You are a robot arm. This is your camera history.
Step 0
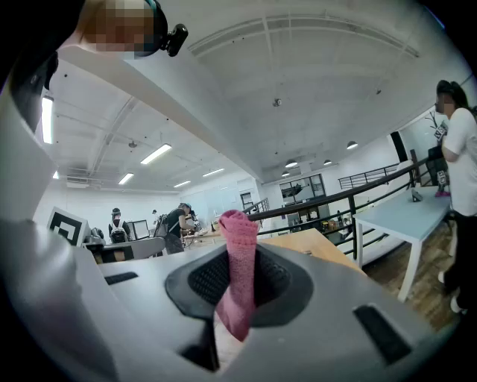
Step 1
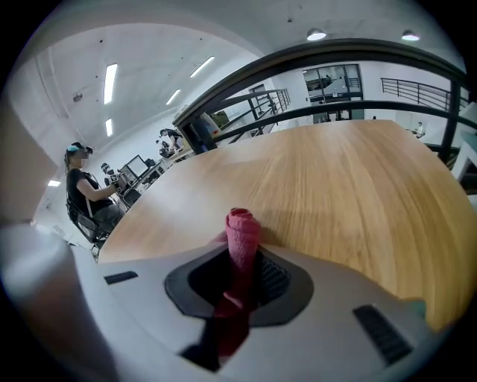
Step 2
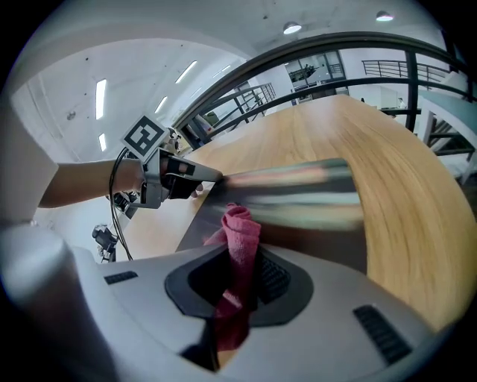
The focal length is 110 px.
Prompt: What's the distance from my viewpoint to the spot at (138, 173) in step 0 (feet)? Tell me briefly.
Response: I'd say 13.4 feet.

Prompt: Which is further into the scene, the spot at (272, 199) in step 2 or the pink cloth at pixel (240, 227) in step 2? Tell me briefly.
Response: Probably the spot at (272, 199) in step 2.

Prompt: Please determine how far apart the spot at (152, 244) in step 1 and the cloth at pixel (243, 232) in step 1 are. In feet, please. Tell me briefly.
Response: The distance is about 0.8 feet.

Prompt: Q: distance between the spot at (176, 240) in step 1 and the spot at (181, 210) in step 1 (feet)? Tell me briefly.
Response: Roughly 0.3 feet.

